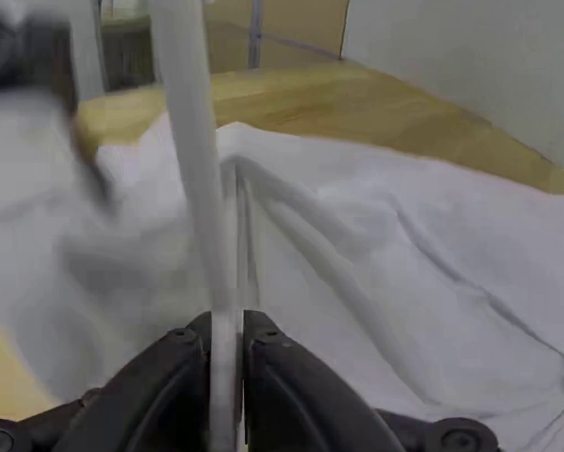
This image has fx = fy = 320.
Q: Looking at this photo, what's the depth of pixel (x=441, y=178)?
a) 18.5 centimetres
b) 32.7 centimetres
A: b
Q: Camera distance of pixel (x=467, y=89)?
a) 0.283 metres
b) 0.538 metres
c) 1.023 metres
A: b
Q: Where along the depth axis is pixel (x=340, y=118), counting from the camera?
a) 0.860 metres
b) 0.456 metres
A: b
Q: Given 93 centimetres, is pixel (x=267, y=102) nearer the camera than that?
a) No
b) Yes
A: b
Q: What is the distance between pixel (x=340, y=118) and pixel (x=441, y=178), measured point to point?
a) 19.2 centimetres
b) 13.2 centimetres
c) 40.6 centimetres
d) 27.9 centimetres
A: a
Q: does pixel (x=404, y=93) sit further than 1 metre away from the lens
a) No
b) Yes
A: a
